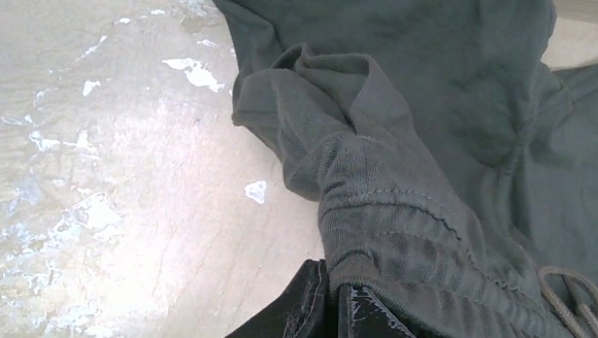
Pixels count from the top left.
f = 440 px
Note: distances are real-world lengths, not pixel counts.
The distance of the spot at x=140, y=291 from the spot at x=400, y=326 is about 12 inches.
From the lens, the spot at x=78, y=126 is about 13 inches away.
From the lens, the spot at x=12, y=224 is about 13 inches away.
